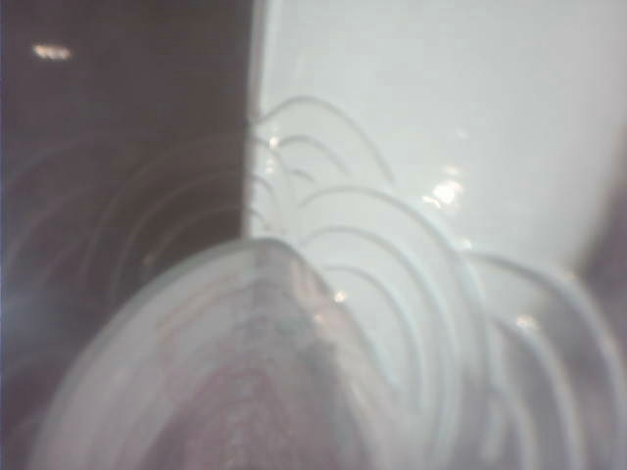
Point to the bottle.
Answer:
(324,323)

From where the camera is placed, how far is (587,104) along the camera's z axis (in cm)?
16.1
